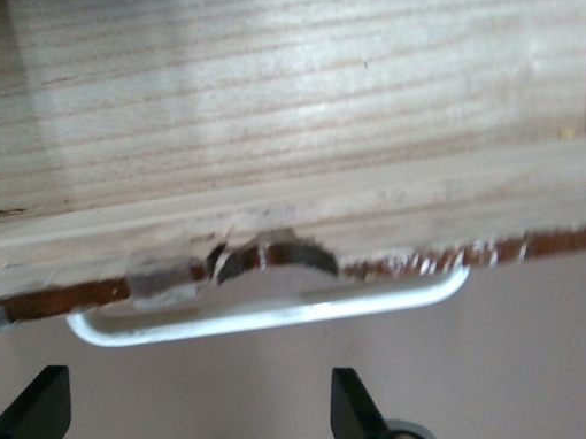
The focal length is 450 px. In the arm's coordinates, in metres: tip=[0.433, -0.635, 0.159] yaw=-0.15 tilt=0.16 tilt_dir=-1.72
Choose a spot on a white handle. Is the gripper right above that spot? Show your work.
White handle: pixel (95, 328)
Going straight down, the gripper lands at: (207, 326)
Gap right in the picture ~ -0.046 m
Gap up in the picture ~ 0.013 m
Picture right, in the arm's axes = (cos(yaw), sin(yaw)) = (cos(-0.15), sin(-0.15)) = (0.989, -0.149)
Picture up, in the arm's axes = (-sin(yaw), cos(yaw)) = (0.149, 0.989)
Move = gap right * picture right + gap up * picture up = -0.046 * (0.989, -0.149) + 0.013 * (0.149, 0.989) = (-0.044, 0.020) m
New position = tip + move = (0.433, -0.635) + (-0.044, 0.020) = (0.389, -0.615) m
Distance to move = sqrt((-0.044)**2 + 0.020**2) = 0.048 m
Lined up (within 0.02 m)? 0.048 >= 0.02, so no
